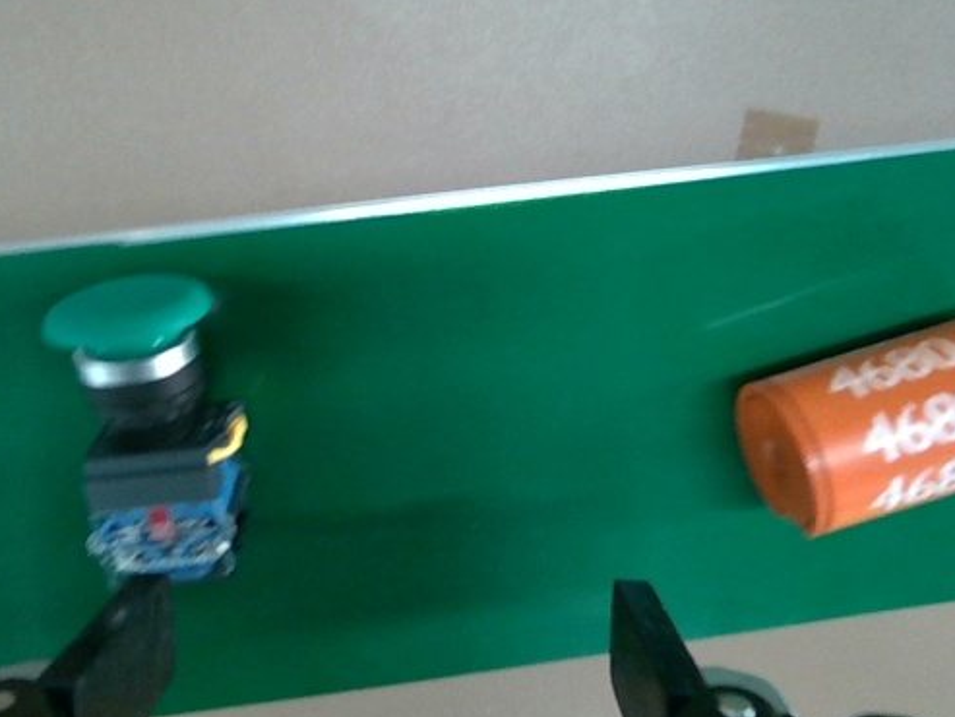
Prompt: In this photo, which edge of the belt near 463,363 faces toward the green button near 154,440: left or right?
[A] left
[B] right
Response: A

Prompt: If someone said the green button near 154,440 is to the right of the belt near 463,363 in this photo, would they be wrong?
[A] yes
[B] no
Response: A

